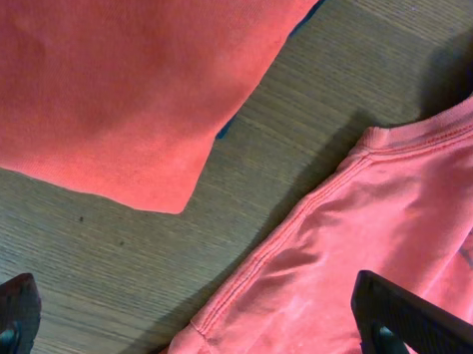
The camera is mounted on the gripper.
If this photo were rotated 90 degrees counterclockwise, would the red fabric @ (83, 88) end up nearer the bottom or top? -> Bottom
To tow the T-shirt @ (409, 217) closer to the centre of the photo, which side of it should the rope be tied to, right or left? -> Left
